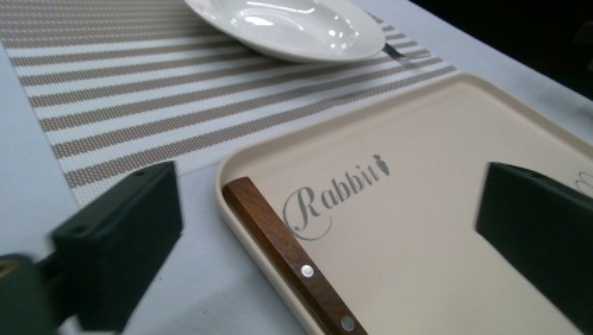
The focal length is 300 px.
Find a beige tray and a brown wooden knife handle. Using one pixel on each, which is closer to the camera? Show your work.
Beige tray: pixel (423, 281), depth ≈ 16.7 cm
Brown wooden knife handle: pixel (287, 254), depth ≈ 14.2 cm
Comparison: 14.2 < 16.7
Closer to the camera: brown wooden knife handle
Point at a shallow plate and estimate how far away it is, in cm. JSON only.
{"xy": [299, 31], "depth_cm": 35.1}
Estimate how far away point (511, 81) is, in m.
0.44
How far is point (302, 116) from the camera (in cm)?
24.6
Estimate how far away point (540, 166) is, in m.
0.29
